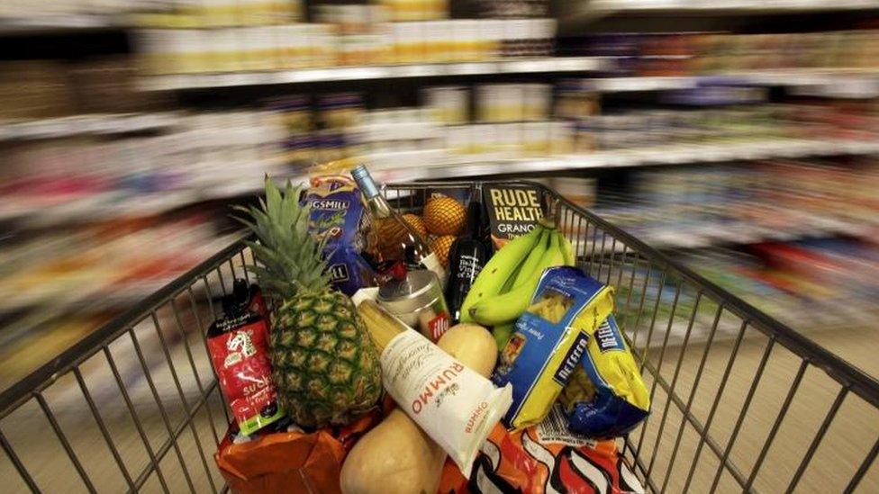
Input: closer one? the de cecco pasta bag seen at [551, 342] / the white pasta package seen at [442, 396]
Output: the white pasta package
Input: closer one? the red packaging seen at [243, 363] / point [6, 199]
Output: the red packaging seen at [243, 363]
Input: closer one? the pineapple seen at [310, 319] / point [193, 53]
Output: the pineapple seen at [310, 319]
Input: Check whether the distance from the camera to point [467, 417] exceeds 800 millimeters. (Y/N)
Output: N
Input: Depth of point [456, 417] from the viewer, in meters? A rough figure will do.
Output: 0.49 meters
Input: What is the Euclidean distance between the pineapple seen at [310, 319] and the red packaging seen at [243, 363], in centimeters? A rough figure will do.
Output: 10 centimeters
